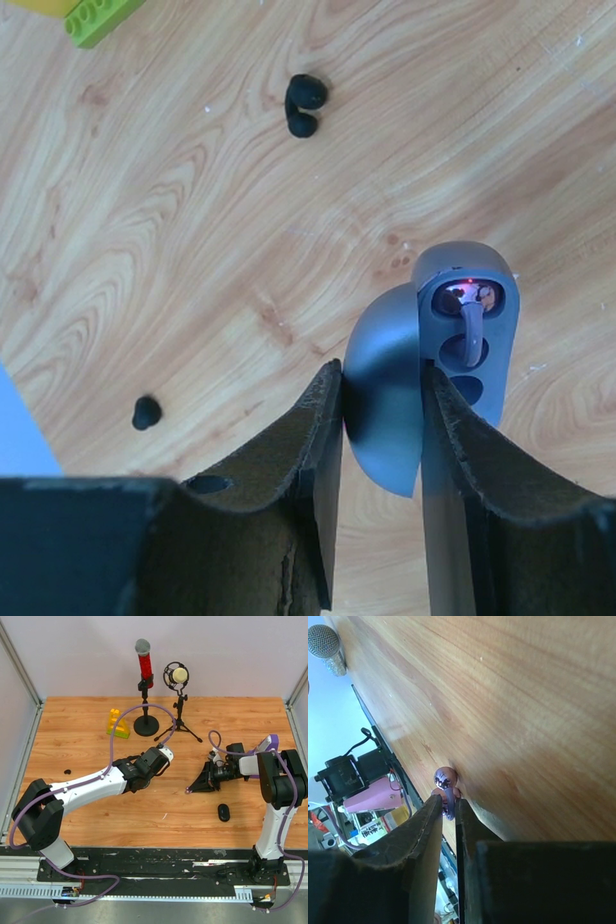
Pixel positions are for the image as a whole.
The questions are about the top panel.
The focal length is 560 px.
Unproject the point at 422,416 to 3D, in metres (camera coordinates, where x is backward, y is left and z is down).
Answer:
(-0.131, -0.028, 0.026)

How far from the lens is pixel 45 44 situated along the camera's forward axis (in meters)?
0.376

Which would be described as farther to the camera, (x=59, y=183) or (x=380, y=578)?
(x=59, y=183)

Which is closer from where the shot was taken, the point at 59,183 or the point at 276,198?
the point at 276,198

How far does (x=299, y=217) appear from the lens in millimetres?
283

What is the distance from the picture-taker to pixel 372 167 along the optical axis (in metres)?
0.249

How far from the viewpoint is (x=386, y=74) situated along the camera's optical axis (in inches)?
9.16

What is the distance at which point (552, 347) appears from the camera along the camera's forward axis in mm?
216

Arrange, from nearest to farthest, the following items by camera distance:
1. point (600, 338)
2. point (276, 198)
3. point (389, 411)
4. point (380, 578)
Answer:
point (389, 411) → point (600, 338) → point (276, 198) → point (380, 578)

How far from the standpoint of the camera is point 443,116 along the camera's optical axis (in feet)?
0.727

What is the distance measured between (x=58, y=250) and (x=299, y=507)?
0.408 meters

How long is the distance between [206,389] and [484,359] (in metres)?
0.253

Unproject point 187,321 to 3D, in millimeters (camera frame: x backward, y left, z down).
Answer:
(-360, 73, 8)

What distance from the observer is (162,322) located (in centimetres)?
37.6

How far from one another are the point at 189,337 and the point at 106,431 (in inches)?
5.92

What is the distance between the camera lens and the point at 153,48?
31.7 centimetres

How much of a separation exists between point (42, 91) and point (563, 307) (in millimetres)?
359
